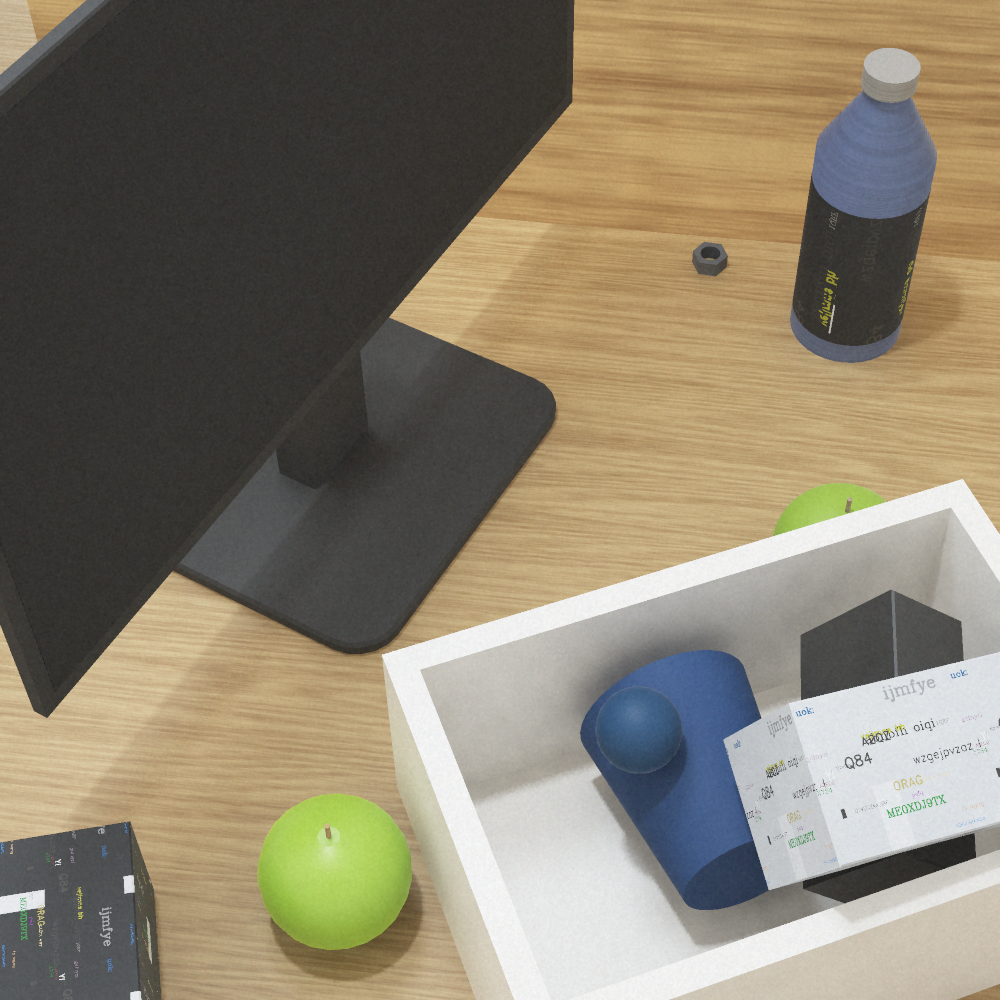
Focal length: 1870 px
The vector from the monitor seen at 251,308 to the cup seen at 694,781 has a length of 30.6 cm.
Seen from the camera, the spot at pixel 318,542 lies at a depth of 104.3 cm.
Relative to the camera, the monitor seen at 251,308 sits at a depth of 89.6 cm.
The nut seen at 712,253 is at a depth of 119.0 cm.
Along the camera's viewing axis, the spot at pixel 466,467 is 107.5 cm out.
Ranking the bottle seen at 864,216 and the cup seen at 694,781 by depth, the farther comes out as the bottle.
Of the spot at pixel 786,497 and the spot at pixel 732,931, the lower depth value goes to the spot at pixel 732,931.
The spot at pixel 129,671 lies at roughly 100.3 cm from the camera.
